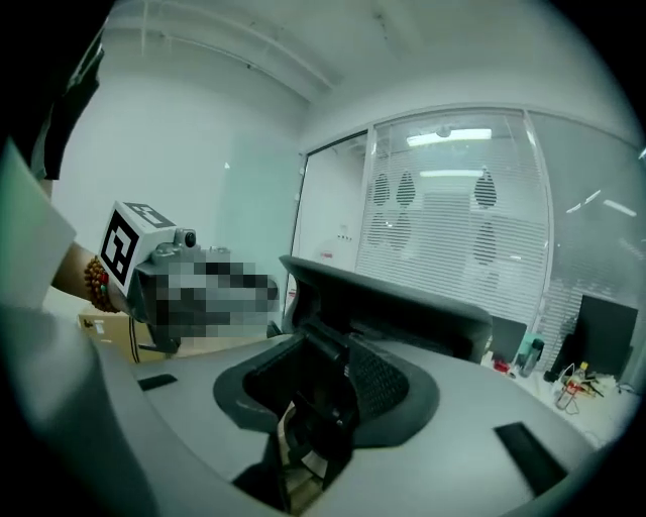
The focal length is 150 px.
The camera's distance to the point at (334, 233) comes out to 1.50 m.
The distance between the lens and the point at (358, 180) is 1.31 m.
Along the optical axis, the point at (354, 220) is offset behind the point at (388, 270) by 0.27 m.
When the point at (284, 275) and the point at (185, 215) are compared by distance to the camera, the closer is the point at (185, 215).
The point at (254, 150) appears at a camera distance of 1.46 m.
